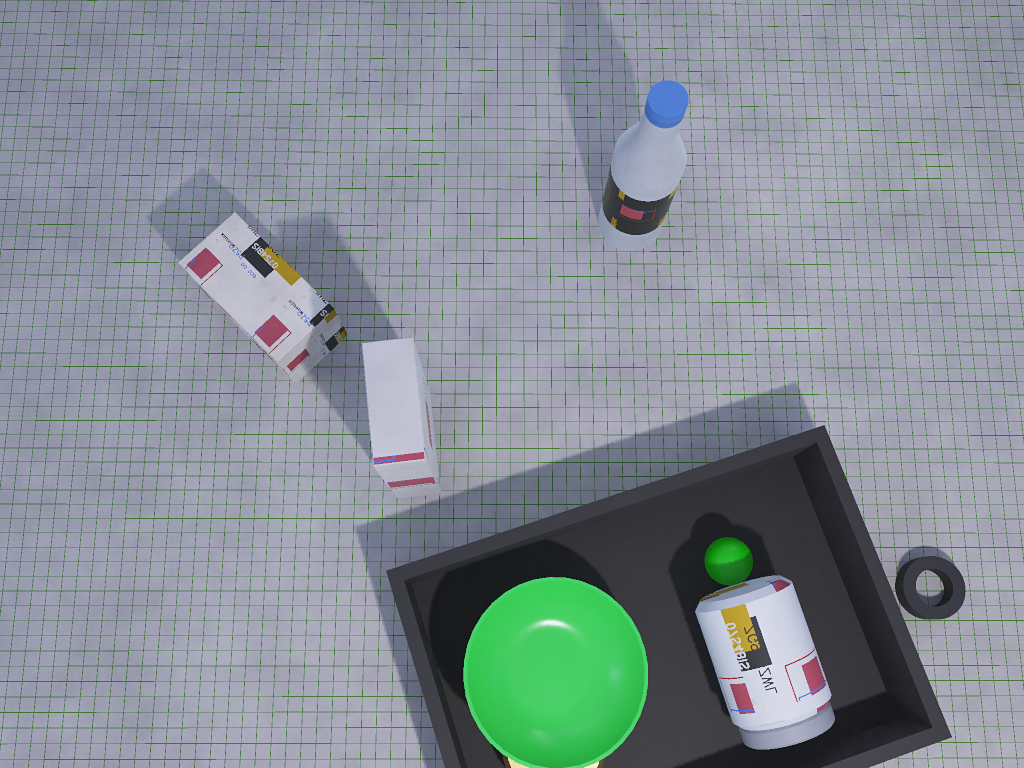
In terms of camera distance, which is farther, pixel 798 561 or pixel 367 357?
pixel 798 561

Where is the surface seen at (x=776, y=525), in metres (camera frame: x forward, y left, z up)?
(0.907, -0.233, -0.125)

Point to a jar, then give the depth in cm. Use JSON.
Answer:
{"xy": [766, 662], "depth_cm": 78.0}

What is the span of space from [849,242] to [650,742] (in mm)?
492

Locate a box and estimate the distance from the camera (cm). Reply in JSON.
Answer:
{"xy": [265, 297], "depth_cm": 87.0}

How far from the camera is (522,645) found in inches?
33.00

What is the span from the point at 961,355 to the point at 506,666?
50.4cm

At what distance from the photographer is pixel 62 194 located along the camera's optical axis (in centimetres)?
97.6

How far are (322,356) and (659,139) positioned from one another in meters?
0.36

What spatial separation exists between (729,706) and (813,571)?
15.7 cm

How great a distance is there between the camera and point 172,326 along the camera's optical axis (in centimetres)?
94.7

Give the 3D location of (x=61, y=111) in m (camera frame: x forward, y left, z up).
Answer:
(0.996, 0.437, 0.264)

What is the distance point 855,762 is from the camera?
79.3 cm

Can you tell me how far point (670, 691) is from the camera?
2.865ft

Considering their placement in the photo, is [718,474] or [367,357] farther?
[718,474]

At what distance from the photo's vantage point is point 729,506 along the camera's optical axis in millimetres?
910

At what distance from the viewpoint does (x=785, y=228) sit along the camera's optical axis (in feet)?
3.20

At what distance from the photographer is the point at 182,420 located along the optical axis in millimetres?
927

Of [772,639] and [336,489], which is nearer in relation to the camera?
[772,639]
